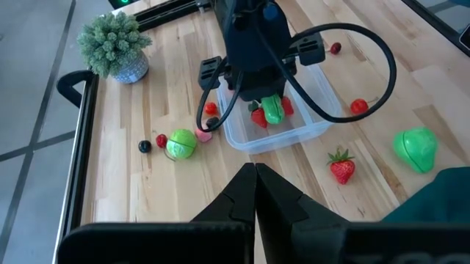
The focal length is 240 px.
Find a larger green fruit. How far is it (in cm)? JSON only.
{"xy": [416, 145], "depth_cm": 30.1}
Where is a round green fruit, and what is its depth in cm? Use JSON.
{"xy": [181, 144], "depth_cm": 40.4}
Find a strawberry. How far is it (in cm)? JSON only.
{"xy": [341, 165], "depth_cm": 32.8}
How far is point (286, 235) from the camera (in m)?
0.06
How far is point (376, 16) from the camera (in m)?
0.49
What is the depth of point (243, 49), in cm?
24.1
